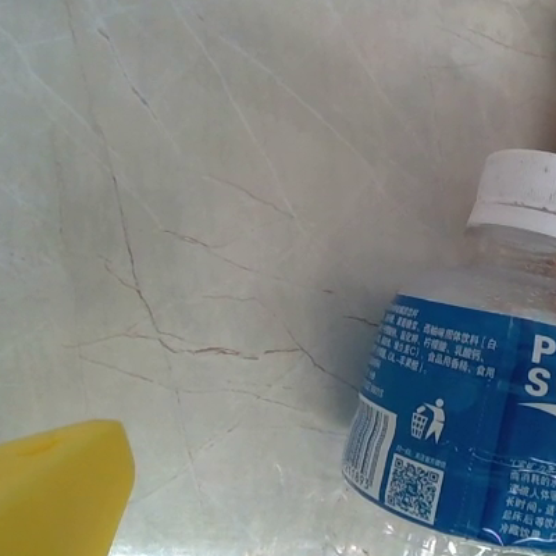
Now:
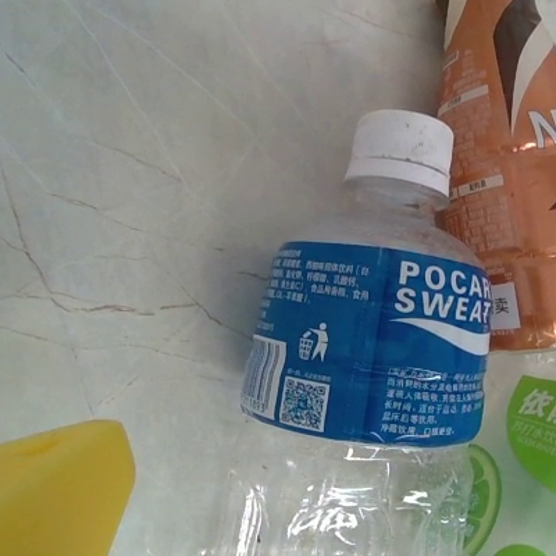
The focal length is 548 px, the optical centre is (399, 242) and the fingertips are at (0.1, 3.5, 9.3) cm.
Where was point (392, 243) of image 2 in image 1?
[525, 312]
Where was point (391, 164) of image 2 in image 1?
[524, 213]
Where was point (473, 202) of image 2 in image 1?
out of view
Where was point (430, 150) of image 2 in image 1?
out of view
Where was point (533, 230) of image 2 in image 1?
out of view
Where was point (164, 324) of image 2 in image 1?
[268, 369]
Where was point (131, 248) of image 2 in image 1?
[239, 288]
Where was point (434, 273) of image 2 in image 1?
out of view
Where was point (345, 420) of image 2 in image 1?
[459, 514]
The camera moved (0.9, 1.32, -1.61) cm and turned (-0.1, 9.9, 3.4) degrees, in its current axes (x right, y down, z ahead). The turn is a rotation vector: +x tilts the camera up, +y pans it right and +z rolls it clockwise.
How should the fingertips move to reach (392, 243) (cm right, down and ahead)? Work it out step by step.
Same point in image 1: (525, 312)
Lens distortion: small
Corrected for the turn = (525, 312) rotated by (0.1, -9.9, -3.4) degrees = (432, 305)
Parallax in y = 305 - 243 = 62 px
Pixels from centre = 305 - 242 = 63 px
Depth = (focal length · move down - pixels from centre · move ahead) / parallax = (548 · 1.32 - 63 · (-1.61)) / 62 = (723.36 - (-101.43)) / 62 = 824.79 / 62 = 13.3 cm
Right of the camera = (x - centre x) · depth / focal length = (392 - 399) · 13.3 / 548 = -0.2 cm
Down from the camera = (y - centre y) · depth / focal length = (243 - 242) · 13.3 / 548 = 0.0 cm
From the fingertips = (right, down, depth) - fingertips = (-0.2, 0.0, 13.3) - (0.1, 3.5, 9.3) = (-0.3, -3.5, 4.0) cm
If I closed now, would that point be between the fingertips? no
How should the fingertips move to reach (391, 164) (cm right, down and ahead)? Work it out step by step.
Same point in image 1: (524, 213)
Lens distortion: small
Corrected for the turn = (524, 213) rotated by (0.1, -9.9, -3.4) degrees = (425, 208)
Parallax in y = 208 - 164 = 44 px
Pixels from centre = 208 - 242 = -34 px
Depth = (focal length · move down - pixels from centre · move ahead) / parallax = (548 · 1.32 - (-34) · (-1.61)) / 44 = (723.36 - 54.74) / 44 = 668.62 / 44 = 15.2 cm
Right of the camera = (x - centre x) · depth / focal length = (391 - 399) · 15.2 / 548 = -0.2 cm
Down from the camera = (y - centre y) · depth / focal length = (164 - 242) · 15.2 / 548 = -2.2 cm
From the fingertips = (right, down, depth) - fingertips = (-0.2, -2.2, 15.2) - (0.1, 3.5, 9.3) = (-0.3, -5.7, 5.9) cm
If I closed now, would that point be between the fingertips? no
